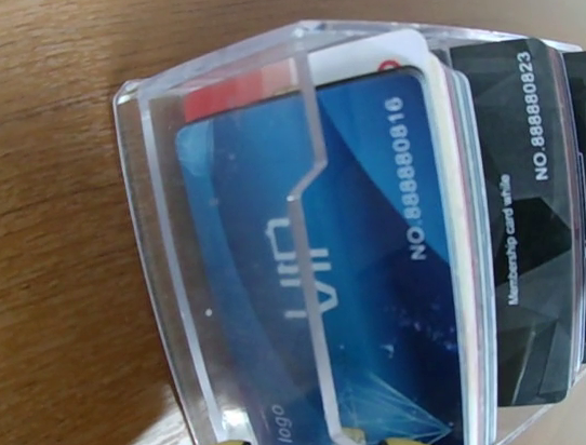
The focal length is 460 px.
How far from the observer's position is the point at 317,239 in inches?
3.20

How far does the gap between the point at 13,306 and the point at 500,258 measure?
10.1 centimetres

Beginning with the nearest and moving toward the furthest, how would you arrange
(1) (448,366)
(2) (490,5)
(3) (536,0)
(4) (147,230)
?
(1) (448,366), (4) (147,230), (2) (490,5), (3) (536,0)

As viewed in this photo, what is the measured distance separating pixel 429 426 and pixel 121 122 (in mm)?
90

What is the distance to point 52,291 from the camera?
0.085m

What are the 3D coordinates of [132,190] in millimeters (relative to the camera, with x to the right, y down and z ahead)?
(-35, -7, 95)

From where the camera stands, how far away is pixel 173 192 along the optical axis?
96mm

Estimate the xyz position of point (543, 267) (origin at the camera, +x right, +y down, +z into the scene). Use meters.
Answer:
(0.053, 0.010, 0.086)

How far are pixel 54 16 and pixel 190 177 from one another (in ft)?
0.162

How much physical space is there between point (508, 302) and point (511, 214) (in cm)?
1.9

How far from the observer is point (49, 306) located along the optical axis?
0.084 m

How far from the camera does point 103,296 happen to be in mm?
92

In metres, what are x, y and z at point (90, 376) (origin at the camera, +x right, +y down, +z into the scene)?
(-0.045, 0.034, 0.089)

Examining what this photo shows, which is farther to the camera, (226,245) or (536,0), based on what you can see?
(536,0)

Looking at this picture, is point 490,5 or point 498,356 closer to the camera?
point 498,356

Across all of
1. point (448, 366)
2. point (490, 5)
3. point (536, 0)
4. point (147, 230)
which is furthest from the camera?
point (536, 0)

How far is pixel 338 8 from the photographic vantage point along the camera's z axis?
129mm

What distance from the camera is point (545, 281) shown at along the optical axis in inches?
3.40

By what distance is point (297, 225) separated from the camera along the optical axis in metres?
0.083

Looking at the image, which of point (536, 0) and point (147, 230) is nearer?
point (147, 230)

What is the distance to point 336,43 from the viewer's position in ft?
0.233

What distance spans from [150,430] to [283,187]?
0.218 feet

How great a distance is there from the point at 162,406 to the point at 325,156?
70mm
